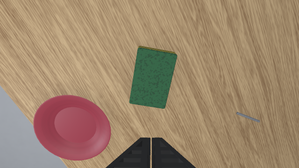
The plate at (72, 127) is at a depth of 0.405 m.
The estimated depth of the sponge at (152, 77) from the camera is 0.343 m.
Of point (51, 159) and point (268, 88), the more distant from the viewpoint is point (51, 159).
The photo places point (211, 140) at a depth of 0.428 m.
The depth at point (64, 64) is 0.361 m.
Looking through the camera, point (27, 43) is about 0.346 m away.
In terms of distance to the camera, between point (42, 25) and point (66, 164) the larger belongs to point (66, 164).
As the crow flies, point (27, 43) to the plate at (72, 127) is 0.195 m.
